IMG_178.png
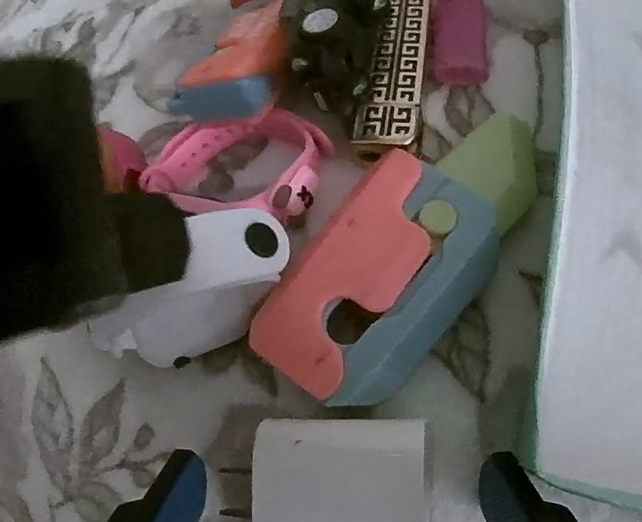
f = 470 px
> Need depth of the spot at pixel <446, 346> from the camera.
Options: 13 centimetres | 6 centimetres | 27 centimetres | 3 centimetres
13 centimetres
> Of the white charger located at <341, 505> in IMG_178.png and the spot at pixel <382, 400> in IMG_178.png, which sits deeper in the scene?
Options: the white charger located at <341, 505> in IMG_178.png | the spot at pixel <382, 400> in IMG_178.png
the spot at pixel <382, 400> in IMG_178.png
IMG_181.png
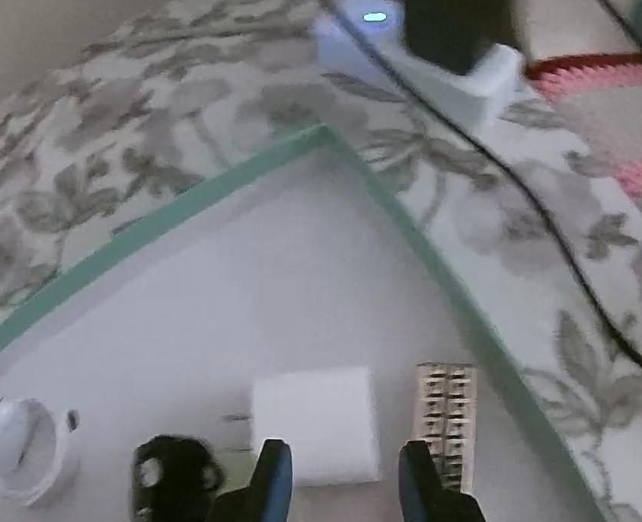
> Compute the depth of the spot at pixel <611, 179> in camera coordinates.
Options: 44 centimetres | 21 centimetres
21 centimetres
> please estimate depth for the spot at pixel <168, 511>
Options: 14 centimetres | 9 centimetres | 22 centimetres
14 centimetres
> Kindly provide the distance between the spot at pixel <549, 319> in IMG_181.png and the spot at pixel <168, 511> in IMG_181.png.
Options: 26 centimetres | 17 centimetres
17 centimetres
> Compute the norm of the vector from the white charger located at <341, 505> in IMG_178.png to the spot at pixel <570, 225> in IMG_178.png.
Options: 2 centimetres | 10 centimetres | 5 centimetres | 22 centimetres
10 centimetres
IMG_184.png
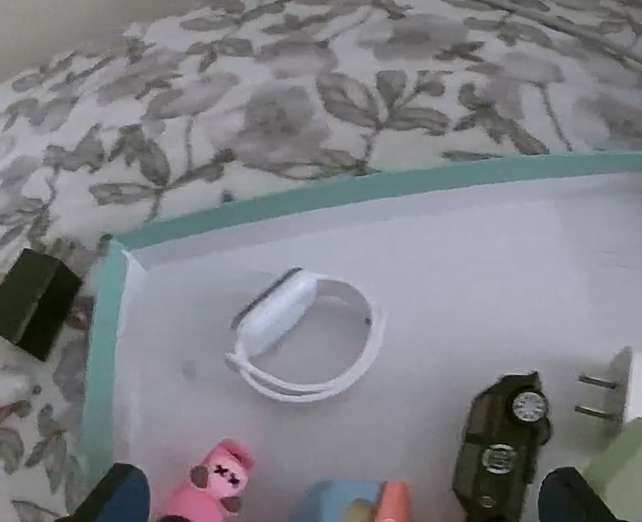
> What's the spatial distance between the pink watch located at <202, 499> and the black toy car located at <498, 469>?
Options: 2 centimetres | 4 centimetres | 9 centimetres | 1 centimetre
9 centimetres
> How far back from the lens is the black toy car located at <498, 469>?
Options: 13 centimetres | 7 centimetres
13 centimetres
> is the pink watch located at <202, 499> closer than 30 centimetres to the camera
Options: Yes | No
Yes
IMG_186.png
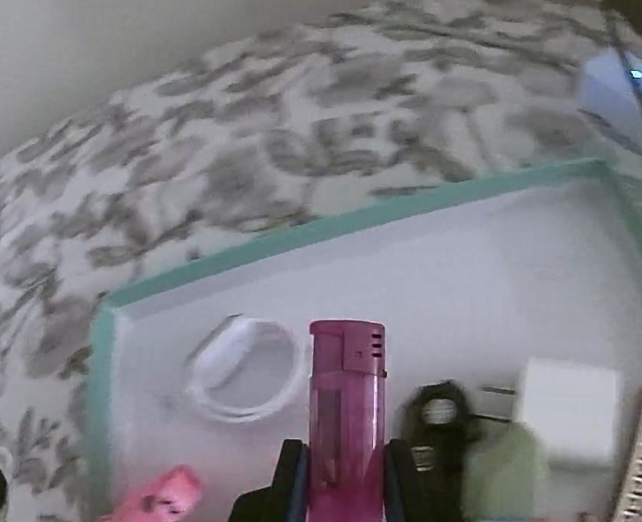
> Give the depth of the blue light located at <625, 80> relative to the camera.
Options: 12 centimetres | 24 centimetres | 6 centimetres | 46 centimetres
24 centimetres
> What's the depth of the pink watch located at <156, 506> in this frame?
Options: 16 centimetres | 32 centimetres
16 centimetres
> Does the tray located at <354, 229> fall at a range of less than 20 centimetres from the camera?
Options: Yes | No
No
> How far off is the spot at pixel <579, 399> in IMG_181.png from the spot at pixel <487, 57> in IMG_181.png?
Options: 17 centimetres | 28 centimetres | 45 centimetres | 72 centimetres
17 centimetres
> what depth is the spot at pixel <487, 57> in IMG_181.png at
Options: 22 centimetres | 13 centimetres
22 centimetres
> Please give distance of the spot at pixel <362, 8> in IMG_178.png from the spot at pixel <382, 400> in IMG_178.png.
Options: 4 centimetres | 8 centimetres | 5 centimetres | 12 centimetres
12 centimetres
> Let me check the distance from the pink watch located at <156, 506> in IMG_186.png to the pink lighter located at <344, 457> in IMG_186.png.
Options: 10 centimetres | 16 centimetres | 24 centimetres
10 centimetres
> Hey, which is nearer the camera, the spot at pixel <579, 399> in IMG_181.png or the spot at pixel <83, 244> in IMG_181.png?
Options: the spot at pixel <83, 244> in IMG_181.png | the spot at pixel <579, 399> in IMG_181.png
the spot at pixel <579, 399> in IMG_181.png
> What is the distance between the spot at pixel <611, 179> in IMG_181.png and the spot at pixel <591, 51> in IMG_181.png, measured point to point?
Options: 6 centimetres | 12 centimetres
12 centimetres
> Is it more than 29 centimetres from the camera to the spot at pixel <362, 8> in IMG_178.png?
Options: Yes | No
No
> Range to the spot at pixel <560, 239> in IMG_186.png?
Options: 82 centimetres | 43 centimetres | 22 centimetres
22 centimetres
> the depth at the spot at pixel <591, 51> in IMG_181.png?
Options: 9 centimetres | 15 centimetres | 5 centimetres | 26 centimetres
26 centimetres
